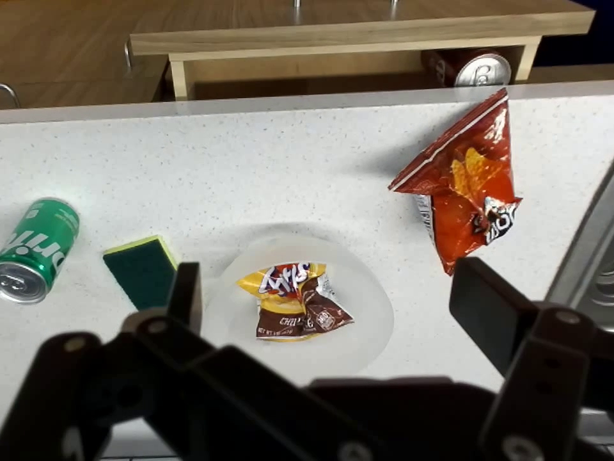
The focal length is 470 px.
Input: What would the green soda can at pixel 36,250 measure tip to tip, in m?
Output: Roughly 0.111 m at its longest.
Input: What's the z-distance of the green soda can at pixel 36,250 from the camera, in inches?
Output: It's about 16.9 in away.
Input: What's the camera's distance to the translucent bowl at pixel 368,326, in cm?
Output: It's roughly 52.1 cm from the lens.
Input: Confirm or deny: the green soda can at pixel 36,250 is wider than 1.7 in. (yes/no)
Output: yes
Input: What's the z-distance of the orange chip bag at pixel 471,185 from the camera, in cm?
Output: Estimated at 41.6 cm.
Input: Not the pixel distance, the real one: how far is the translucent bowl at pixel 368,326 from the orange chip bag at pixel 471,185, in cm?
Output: Close to 19.3 cm.
